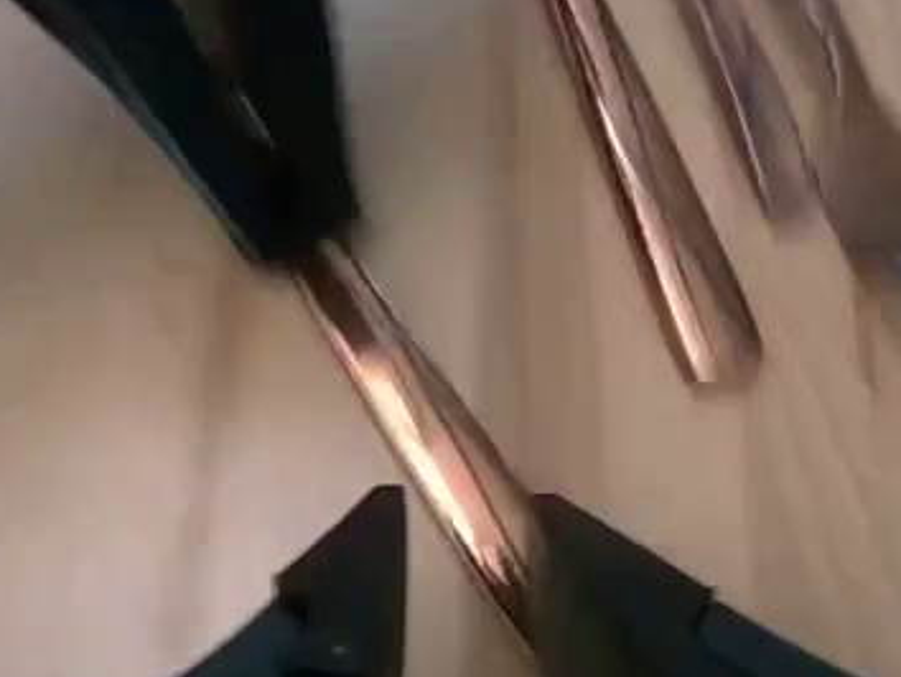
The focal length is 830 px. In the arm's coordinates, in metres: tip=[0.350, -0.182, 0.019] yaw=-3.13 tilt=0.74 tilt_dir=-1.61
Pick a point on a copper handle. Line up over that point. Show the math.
Copper handle: at (418, 431)
Going straight down, the gripper lands at: (455, 577)
Offset right in the image: about -0.006 m
Offset up in the image: about 0.025 m
Image right, in the arm's axes = (cos(yaw), sin(yaw)) = (cos(-3.13), sin(-3.13)) = (-1.000, -0.012)
Image up, in the arm's axes = (-sin(yaw), cos(yaw)) = (0.012, -1.000)
Move = offset right * image right + offset up * image up = -0.006 * (-1.000, -0.012) + 0.025 * (0.012, -1.000) = (0.006, -0.025) m
New position = tip + move = (0.350, -0.182) + (0.006, -0.025) = (0.356, -0.207) m
Distance to move = sqrt(0.006^2 + (-0.025)^2) = 0.026 m
Lined up before the move (within 0.02 m)? 0.026 >= 0.02, so no
